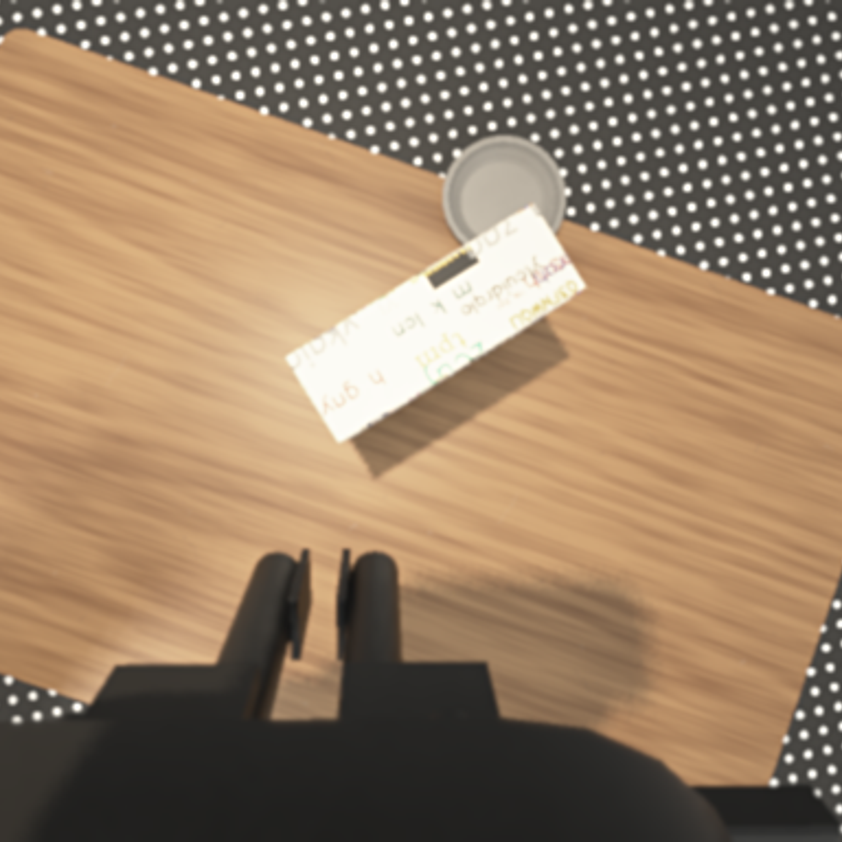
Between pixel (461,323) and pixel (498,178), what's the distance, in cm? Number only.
17.3
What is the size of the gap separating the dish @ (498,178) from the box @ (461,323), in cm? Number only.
1.3
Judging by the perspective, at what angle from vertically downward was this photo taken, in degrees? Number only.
4
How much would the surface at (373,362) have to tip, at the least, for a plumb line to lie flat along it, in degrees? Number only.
90
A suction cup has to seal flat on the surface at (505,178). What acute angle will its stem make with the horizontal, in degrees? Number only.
90
